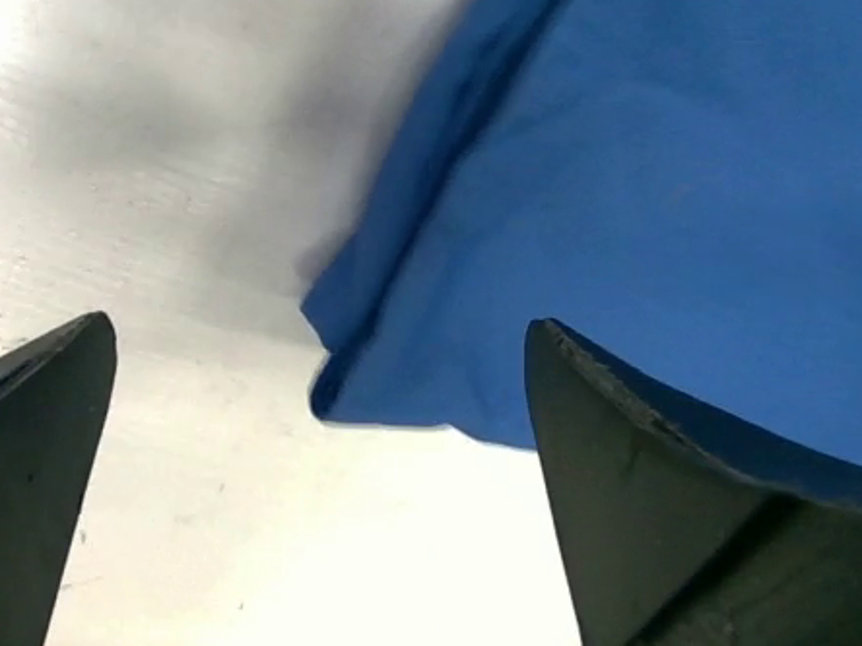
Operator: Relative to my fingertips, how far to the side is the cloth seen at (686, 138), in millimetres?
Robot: Should be 90 millimetres right.
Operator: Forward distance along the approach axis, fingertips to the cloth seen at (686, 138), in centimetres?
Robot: Approximately 6 centimetres.
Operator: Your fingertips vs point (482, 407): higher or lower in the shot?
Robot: The fingertips are higher in the shot.
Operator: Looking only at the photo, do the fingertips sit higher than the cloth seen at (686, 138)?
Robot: No.
